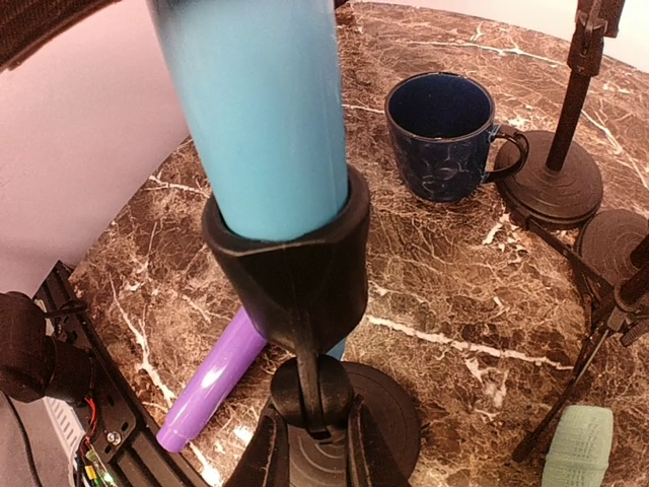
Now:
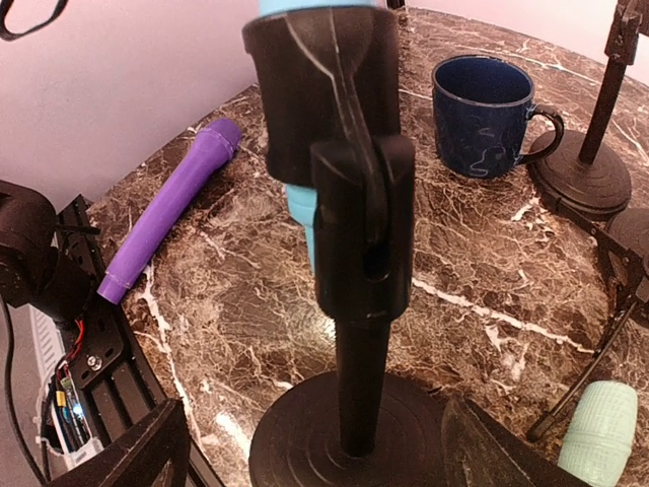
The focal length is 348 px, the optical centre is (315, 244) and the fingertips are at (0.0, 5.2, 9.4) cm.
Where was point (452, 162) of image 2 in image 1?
[417, 190]
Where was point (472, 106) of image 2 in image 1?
[431, 143]
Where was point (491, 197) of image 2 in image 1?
[460, 221]
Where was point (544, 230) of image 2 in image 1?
[516, 250]
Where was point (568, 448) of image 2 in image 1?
[548, 469]
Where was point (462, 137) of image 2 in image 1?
[425, 171]
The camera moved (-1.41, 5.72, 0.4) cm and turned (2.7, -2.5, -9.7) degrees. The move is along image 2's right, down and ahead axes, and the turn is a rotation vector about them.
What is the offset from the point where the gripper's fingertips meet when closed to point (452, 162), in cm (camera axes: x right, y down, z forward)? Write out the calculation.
Match in image 1: (417, 190)
Lens distortion: too large to triangulate
Depth by eye ~ 29.2 cm
Right of the camera ~ 12.4 cm
Down from the camera ~ -7.4 cm
From the fingertips = (right, down, depth) - fingertips = (12.4, -7.4, 29.2) - (0.0, 5.2, 9.4) = (12.4, -12.6, 19.8) cm
Is that point where the fingertips would close? no
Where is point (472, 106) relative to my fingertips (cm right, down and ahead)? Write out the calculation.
Match in image 1: (431, 143)
Lens distortion: too large to triangulate
Depth by eye ~ 22.6 cm
Right of the camera ~ 11.6 cm
Down from the camera ~ -10.2 cm
From the fingertips = (right, down, depth) - fingertips = (11.6, -10.2, 22.6) - (0.0, 5.2, 9.4) = (11.6, -15.4, 13.2) cm
Is that point where the fingertips would close? no
